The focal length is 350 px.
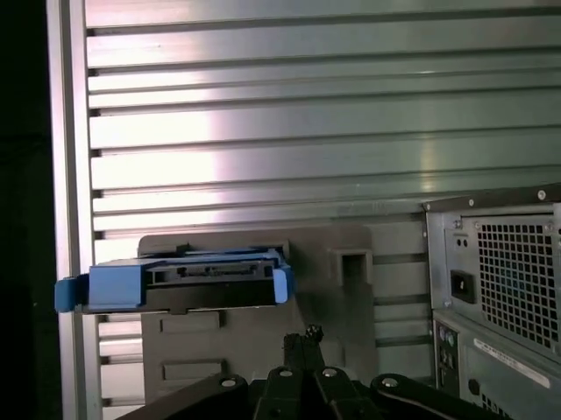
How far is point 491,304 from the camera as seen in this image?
0.25 meters

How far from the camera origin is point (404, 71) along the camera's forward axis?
0.34m

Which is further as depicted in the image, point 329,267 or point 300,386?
point 329,267

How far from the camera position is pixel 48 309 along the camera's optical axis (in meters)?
1.12

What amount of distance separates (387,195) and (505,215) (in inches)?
4.46

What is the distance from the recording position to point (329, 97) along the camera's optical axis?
13.30 inches

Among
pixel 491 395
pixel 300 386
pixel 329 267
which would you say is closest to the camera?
pixel 300 386

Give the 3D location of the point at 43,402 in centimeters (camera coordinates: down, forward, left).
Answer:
(60.5, 110.7, 76.0)

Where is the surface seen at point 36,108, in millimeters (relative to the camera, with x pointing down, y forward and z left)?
(-357, 1146, 811)

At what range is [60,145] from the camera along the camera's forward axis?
0.33m

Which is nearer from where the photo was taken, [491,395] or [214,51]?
[491,395]

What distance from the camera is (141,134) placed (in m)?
0.34

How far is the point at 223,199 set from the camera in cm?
33.5

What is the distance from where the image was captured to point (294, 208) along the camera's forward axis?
335 millimetres

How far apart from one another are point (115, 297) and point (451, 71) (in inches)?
13.94

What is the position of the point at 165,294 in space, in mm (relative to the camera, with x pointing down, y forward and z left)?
(41, 177, 58)

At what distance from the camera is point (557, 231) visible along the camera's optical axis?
0.17 meters

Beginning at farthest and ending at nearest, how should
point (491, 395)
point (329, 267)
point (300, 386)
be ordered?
point (329, 267) > point (491, 395) > point (300, 386)

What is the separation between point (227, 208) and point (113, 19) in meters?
0.22

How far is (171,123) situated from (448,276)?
0.30 meters

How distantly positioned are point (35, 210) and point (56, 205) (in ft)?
3.27

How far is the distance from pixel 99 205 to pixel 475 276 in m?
0.34

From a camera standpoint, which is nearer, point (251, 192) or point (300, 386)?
point (300, 386)
